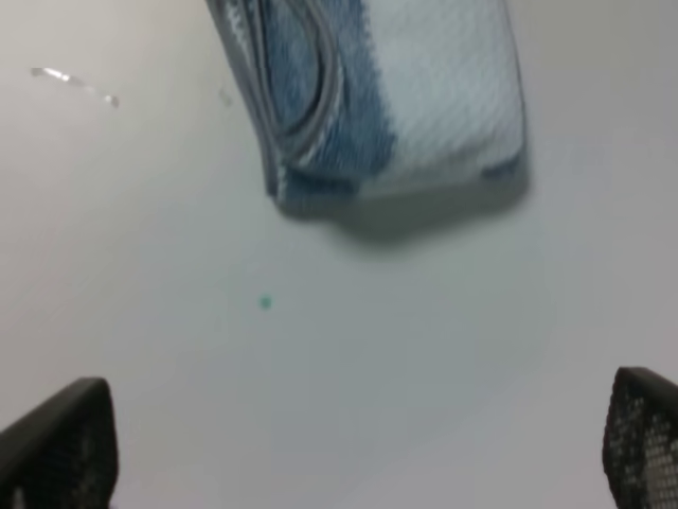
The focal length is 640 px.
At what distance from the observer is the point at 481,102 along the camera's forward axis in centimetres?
35.7

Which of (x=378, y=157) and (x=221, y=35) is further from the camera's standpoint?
(x=221, y=35)

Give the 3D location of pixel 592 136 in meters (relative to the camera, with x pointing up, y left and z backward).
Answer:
(0.080, -0.170, -0.440)

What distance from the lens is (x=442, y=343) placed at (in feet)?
1.386

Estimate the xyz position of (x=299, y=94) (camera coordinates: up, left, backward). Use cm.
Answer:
(8.2, 2.1, -33.2)

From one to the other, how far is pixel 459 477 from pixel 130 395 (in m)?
0.214

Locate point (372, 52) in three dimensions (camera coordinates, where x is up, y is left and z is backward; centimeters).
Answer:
(11.1, -1.7, -35.5)

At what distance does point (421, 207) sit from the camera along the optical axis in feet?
1.393

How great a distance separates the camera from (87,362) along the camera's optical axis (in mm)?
398

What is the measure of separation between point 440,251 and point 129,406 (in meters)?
0.219

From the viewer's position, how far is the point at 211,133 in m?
0.412

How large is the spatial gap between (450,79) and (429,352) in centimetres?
17.3

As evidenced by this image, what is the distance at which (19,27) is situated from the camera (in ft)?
1.316

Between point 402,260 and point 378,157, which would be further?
point 402,260

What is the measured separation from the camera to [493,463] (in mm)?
422

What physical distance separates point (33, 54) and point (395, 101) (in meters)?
0.230

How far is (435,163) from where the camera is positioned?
362 mm

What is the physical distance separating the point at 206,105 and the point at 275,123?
9.3 centimetres

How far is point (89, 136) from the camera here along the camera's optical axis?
40.4 centimetres

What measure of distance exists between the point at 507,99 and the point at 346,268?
142 mm

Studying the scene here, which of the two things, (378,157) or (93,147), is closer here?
(378,157)
